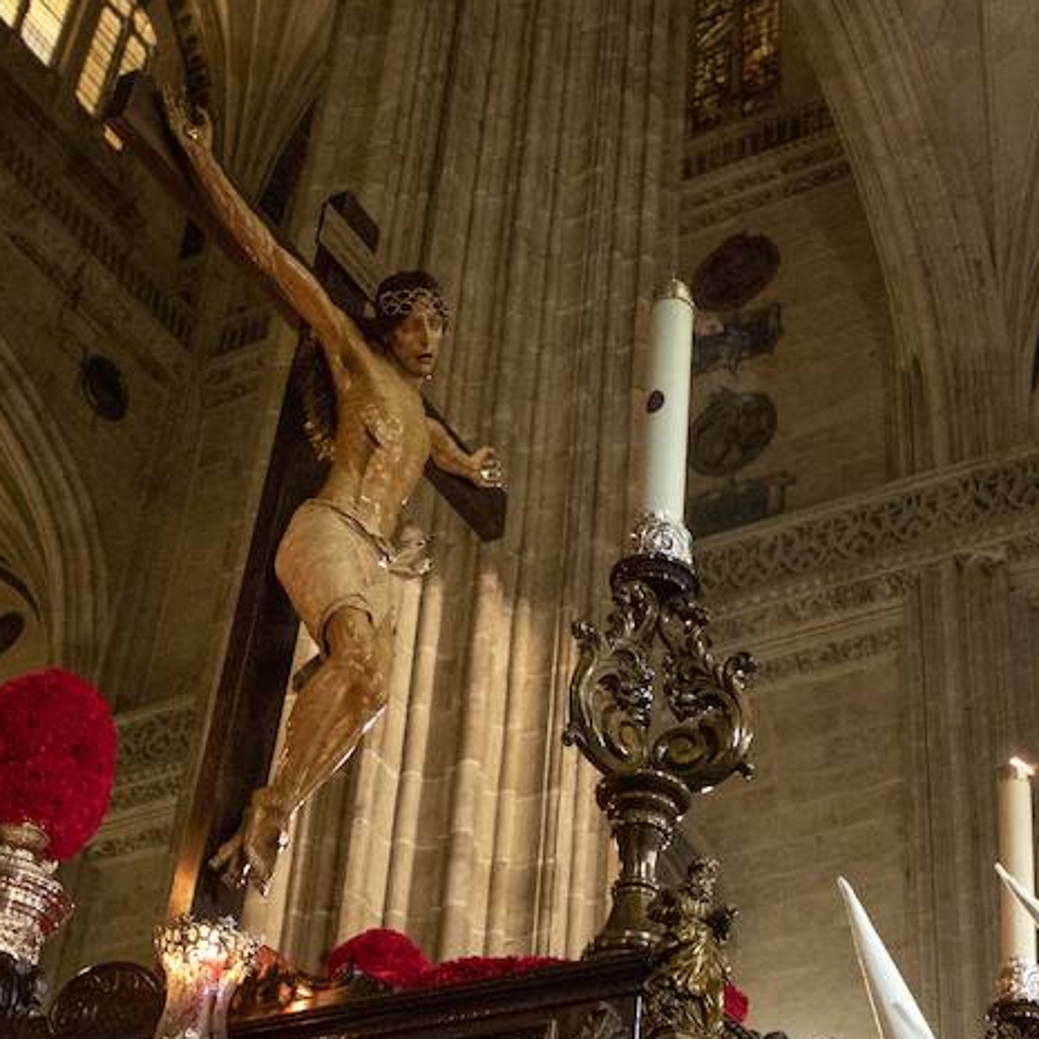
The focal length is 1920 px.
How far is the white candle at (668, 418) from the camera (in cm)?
264.8
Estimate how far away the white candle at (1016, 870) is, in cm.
349.4
